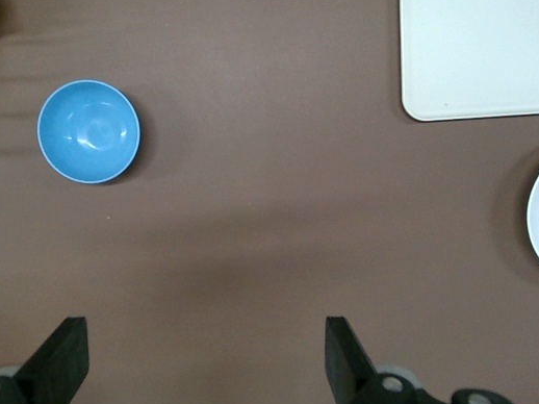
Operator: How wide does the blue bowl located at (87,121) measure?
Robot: 13.0 cm.
